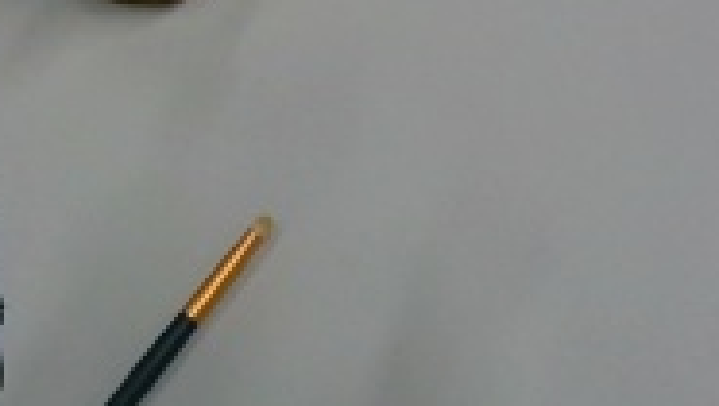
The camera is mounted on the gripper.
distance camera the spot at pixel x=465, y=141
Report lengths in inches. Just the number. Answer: 11.8
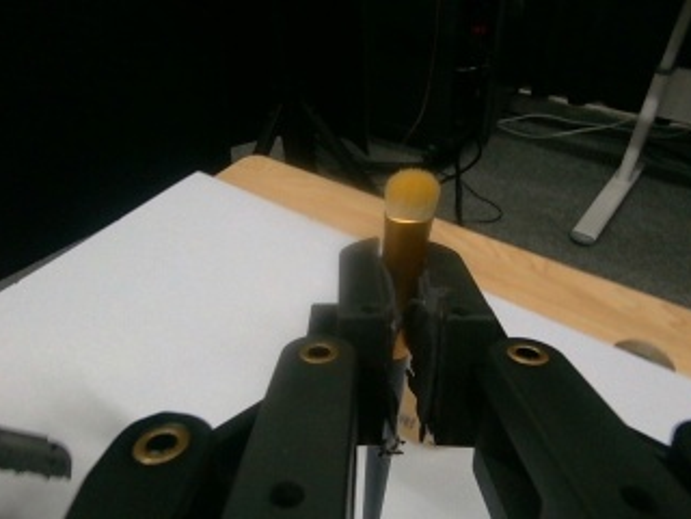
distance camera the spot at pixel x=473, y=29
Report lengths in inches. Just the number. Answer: 63.3
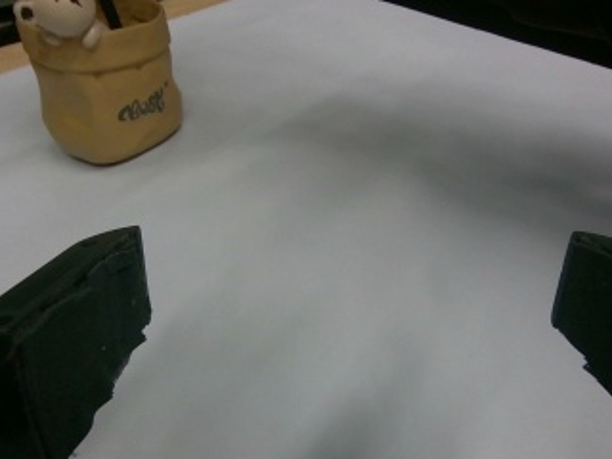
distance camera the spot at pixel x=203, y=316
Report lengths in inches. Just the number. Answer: 7.6
